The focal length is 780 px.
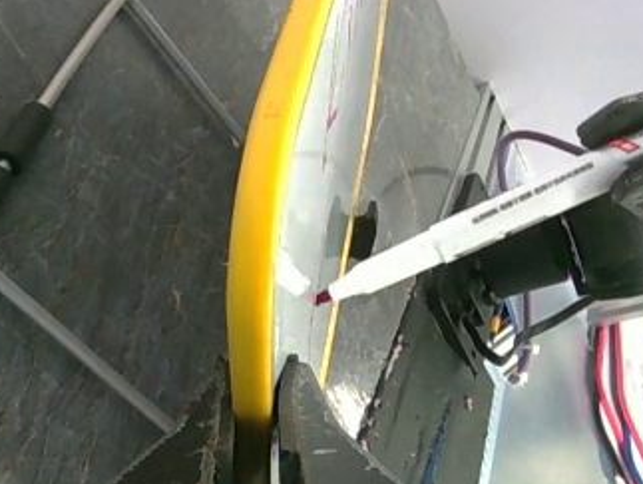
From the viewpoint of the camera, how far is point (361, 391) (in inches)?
15.76

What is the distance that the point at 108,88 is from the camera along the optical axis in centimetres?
29.5

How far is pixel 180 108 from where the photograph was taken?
33.2 cm

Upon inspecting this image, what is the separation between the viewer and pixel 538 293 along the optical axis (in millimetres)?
746

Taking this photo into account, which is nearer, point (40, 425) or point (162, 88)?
point (40, 425)

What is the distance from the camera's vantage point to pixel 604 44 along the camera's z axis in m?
0.783

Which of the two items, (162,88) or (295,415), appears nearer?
(295,415)

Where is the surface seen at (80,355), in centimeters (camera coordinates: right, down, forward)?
(-7.6, 3.6, 23.9)

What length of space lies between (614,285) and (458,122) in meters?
0.246

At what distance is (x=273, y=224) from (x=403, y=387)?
36.2cm

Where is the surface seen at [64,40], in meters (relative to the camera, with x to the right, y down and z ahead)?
(-0.093, -0.073, 0.281)

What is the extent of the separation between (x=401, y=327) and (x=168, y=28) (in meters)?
0.222

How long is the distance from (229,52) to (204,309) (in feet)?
0.469

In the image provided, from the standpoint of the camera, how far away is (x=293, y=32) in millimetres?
115

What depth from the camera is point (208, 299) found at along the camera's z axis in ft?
1.012

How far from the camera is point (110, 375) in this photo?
9.74 inches

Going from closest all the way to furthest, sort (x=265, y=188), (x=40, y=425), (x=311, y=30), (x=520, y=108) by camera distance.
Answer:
1. (x=265, y=188)
2. (x=311, y=30)
3. (x=40, y=425)
4. (x=520, y=108)

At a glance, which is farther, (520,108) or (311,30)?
(520,108)

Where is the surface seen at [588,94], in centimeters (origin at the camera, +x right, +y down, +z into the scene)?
(26.7, -14.8, 81.1)

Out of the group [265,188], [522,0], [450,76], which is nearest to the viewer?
[265,188]

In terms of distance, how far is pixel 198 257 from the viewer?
1.022ft

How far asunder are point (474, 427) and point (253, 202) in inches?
17.67

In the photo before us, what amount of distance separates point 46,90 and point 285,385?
0.598ft
